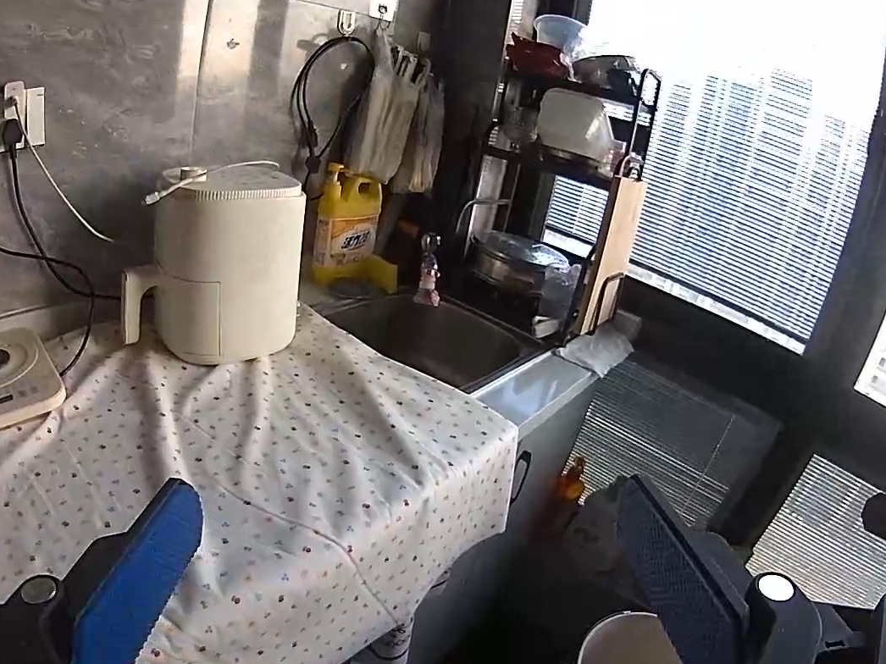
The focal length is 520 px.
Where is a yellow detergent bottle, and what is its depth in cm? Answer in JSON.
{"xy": [351, 200], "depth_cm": 101.7}
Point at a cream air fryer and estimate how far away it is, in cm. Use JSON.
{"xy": [229, 227], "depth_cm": 63.4}
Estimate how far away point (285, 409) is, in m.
0.665
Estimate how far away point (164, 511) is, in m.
0.095
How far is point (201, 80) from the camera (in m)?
0.742
